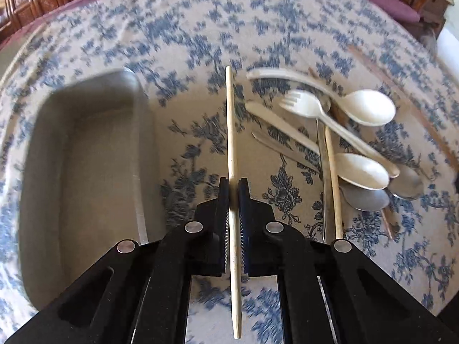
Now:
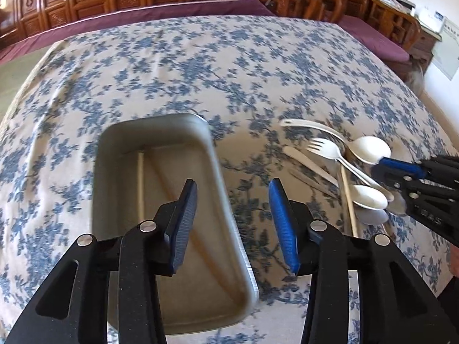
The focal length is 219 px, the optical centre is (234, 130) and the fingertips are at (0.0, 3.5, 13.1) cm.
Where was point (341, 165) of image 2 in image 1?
[325, 126]
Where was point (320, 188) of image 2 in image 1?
[294, 156]
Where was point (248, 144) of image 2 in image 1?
[204, 101]
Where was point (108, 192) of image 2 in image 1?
[49, 164]
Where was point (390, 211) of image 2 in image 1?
[394, 192]
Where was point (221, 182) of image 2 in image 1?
[136, 145]
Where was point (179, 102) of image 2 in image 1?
[136, 63]
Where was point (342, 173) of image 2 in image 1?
[326, 138]
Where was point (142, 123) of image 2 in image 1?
[82, 87]
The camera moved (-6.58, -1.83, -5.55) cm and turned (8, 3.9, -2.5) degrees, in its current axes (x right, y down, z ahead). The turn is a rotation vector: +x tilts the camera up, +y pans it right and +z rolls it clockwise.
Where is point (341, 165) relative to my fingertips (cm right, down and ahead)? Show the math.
In image 1: (325, 126)
Lens distortion: too large to triangulate
Depth ≈ 26.3 cm
Right of the camera ≈ 14.3 cm
Down from the camera ≈ 4.6 cm
Offset = (right, down, depth) - fingertips = (14.3, 4.6, 26.3) - (0.0, 3.5, 13.1) = (14.3, 1.1, 13.2) cm
Between the fingers? no
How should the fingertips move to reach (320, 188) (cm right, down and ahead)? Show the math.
In image 1: (294, 156)
Lens distortion: too large to triangulate
Depth ≈ 24.7 cm
Right of the camera ≈ 10.6 cm
Down from the camera ≈ 7.1 cm
Offset = (right, down, depth) - fingertips = (10.6, 7.1, 24.7) - (0.0, 3.5, 13.1) = (10.6, 3.6, 11.6) cm
Between the fingers? no
